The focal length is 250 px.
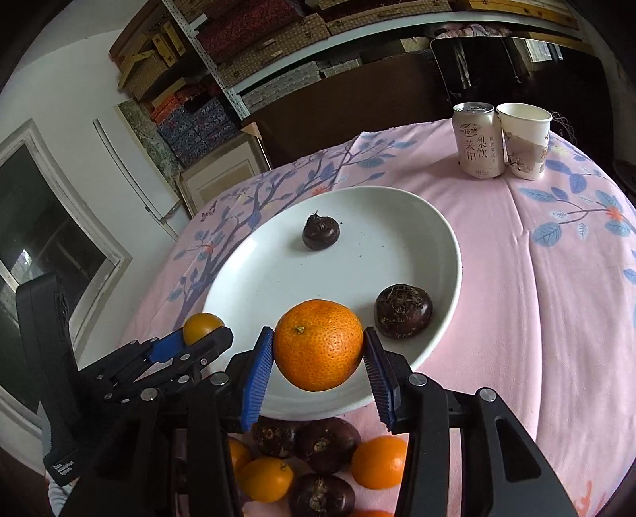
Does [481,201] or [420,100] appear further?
[420,100]

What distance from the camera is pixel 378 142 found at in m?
0.413

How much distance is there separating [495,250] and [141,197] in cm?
155.3

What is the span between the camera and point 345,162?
1.313 ft

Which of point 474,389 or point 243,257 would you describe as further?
point 243,257

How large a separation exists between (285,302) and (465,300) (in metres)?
0.169

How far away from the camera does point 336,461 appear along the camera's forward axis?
11.8 centimetres

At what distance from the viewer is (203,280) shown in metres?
0.363

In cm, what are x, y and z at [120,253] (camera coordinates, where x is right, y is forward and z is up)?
(-110.2, 101.9, 10.0)

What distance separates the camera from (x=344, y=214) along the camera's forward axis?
28.7 cm

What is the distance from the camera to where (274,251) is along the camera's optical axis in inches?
11.82

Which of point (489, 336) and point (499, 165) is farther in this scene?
point (499, 165)

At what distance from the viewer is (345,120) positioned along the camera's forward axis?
2.969ft

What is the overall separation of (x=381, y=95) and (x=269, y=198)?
0.751 metres

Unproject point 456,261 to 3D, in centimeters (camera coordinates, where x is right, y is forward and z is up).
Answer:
(9.7, 15.4, 0.7)

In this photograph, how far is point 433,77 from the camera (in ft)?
2.162

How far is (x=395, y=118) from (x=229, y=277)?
3.128 ft
